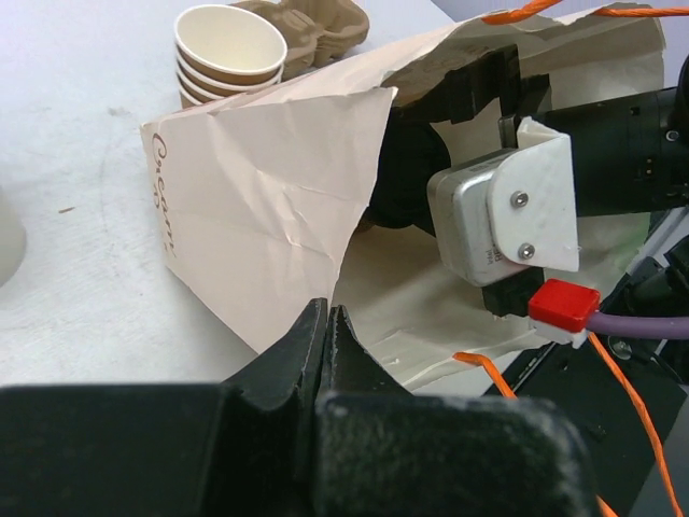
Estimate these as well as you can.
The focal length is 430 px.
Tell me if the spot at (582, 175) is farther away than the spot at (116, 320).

no

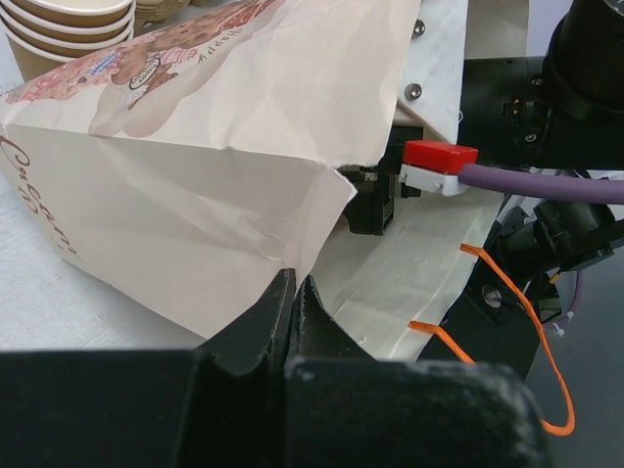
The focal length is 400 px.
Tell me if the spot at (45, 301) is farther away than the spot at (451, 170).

yes

